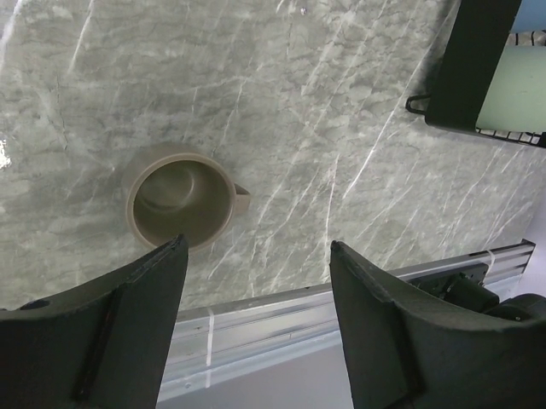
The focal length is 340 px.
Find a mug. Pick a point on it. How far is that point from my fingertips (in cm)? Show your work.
Where the fingertips would meet: at (258, 246), depth ≈ 14.9 cm
Mug: at (179, 191), depth ≈ 24.5 cm
Forward = object depth - fingertip depth = 24.5 - 14.9 = 9.6 cm
Right of the fingertips ≈ -6.2 cm
Down from the fingertips ≈ -2.9 cm
Total distance = √(forward² + right² + down²) = √(9.6² + (-6.2)² + (-2.9)²) = 11.8 cm
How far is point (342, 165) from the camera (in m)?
0.33
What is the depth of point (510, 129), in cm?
29.8
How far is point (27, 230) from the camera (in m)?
0.21
